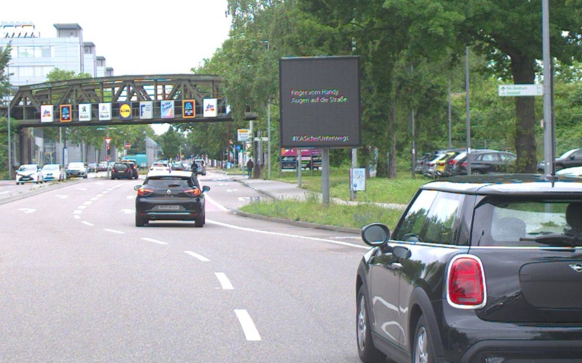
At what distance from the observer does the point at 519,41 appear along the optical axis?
47.7 metres

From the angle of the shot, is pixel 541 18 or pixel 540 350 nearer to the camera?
pixel 540 350

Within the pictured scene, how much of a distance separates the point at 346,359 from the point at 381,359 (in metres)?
0.27

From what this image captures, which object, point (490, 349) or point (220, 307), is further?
point (220, 307)

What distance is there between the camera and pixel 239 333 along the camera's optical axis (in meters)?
15.0

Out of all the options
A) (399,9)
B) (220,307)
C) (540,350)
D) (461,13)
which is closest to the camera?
(540,350)

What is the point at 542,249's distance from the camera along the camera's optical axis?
31.0 feet

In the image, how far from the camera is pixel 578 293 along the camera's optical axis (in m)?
9.06

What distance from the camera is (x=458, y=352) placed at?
31.9 feet

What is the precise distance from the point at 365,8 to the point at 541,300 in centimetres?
3564

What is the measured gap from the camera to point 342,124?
51337mm

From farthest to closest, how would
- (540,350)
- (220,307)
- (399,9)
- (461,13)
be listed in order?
1. (399,9)
2. (461,13)
3. (220,307)
4. (540,350)

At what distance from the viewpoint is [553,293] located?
9342 millimetres

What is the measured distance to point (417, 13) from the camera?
4246 centimetres

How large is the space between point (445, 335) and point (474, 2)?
34.1 metres

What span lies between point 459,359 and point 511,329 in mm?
539

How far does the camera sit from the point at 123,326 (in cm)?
1542

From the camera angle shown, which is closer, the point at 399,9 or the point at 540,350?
the point at 540,350

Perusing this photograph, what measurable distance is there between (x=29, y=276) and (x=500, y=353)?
13.6m

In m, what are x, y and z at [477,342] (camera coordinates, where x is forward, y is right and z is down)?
(9.51, 1.03, 0.88)

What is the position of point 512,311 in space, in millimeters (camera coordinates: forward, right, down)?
(9329, 1193, 698)

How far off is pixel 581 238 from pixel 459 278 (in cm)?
71

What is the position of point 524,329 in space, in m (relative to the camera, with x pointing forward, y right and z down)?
(9.32, 1.26, 0.80)
